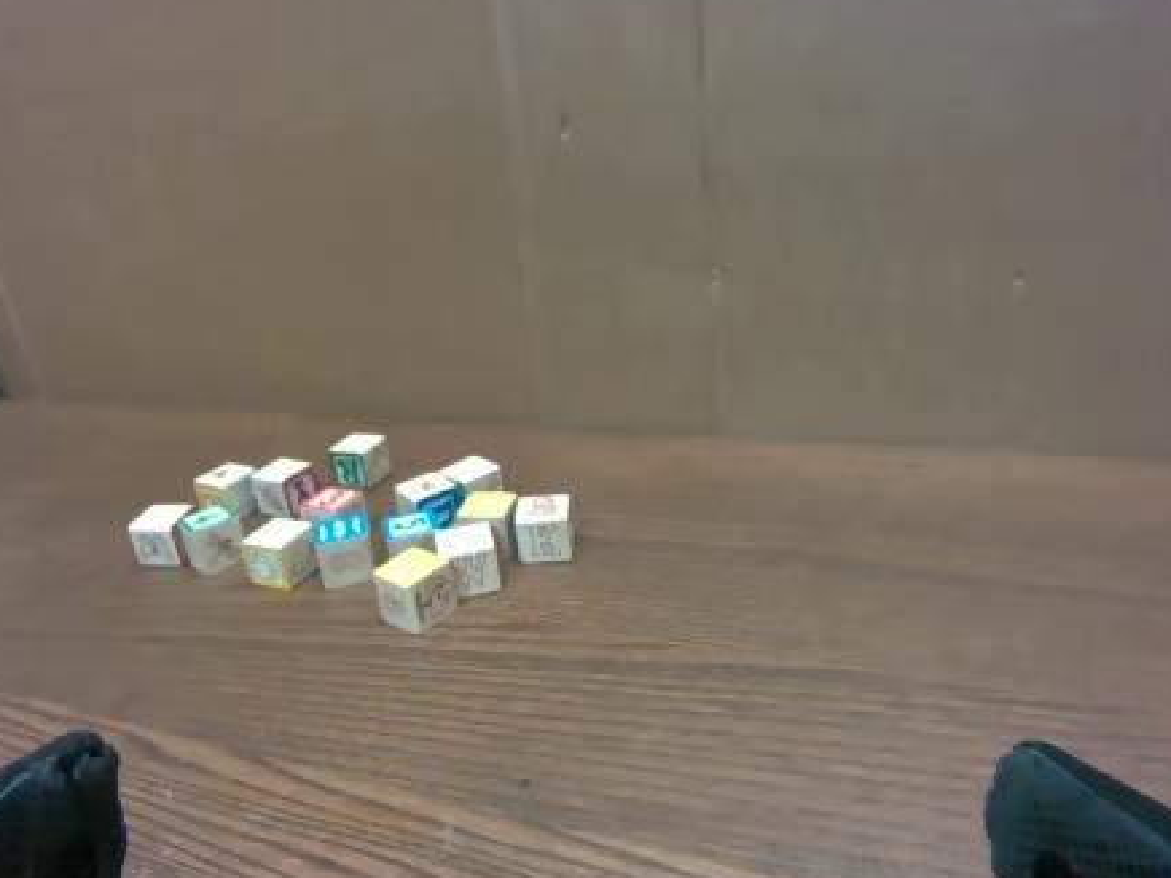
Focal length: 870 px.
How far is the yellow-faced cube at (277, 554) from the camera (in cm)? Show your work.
Physical size ≈ 4.1 cm
Opposite edges: (243, 554), (312, 554)
Apparent size = 312 - 243 = 69 px
Distance = focal length * physical size / apparent size = 870 * 4.1 / 69 = 51.7 cm
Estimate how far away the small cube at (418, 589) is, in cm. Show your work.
Physical size ≈ 4.0 cm
Opposite edges: (381, 608), (451, 573)
Apparent size = sqrt((451 - 381)^2 + (608 - 573)^2) = 78 px
Distance = focal length * physical size / apparent size = 870 * 4.0 / 78 = 44.6 cm
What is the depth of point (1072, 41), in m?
0.475
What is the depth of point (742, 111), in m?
0.556
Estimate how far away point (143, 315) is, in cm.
87.7
